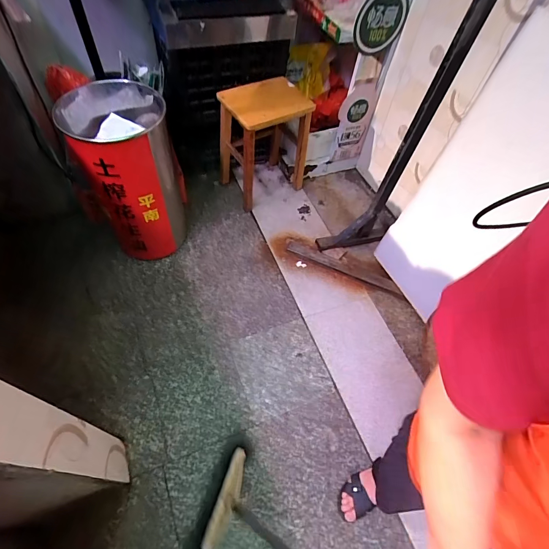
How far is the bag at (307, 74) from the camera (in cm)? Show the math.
Edge pixels: (311, 43), (311, 100)
True size ≈ 21.8 cm
Size in the image = 100 − 43 = 57 px
Focal length ≈ 340 px
Distance from the camera = focal length × true size ÷ size in the image = 340 × 21.8 ÷ 57 = 130.0 cm
